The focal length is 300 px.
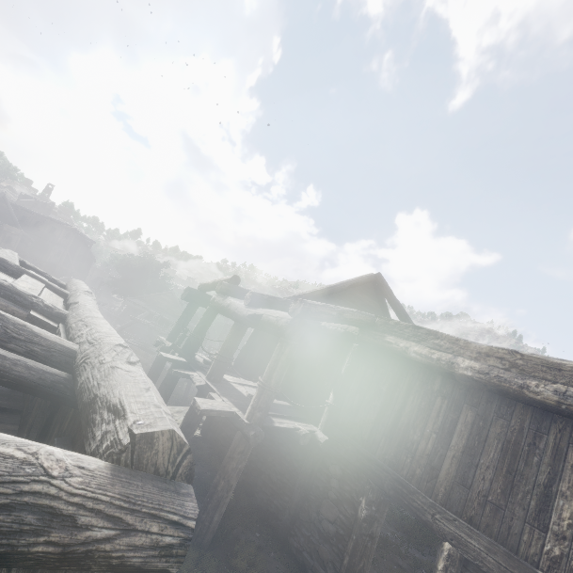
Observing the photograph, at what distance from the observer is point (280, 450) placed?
799 centimetres

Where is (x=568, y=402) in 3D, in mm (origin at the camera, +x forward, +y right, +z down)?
(4368, 4119, 1703)

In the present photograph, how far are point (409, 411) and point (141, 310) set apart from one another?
4198 centimetres

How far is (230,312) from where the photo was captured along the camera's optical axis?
8499 mm

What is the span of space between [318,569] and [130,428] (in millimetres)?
6503

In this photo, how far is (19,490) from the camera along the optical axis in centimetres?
118

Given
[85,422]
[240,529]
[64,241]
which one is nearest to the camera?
[85,422]

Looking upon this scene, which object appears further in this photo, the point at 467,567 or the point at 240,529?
the point at 240,529

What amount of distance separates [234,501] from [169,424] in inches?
283

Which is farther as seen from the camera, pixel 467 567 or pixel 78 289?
pixel 78 289

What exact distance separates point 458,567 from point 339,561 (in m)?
2.25

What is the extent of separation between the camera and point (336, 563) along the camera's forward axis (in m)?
5.67

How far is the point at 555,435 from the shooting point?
4.39m

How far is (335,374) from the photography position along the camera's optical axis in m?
7.70

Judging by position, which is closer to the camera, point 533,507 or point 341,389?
point 533,507

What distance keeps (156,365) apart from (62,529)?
1124cm

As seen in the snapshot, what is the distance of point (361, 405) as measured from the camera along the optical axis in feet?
22.2

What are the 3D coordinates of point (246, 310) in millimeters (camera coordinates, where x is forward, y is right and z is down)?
(7940, -1071, 647)

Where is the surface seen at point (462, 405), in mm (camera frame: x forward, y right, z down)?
(5412, 3183, 2163)

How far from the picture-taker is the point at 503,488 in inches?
177

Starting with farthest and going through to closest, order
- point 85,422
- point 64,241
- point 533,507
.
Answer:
point 64,241 > point 533,507 > point 85,422

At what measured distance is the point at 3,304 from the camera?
425 centimetres

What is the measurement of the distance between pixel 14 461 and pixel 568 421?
623 cm
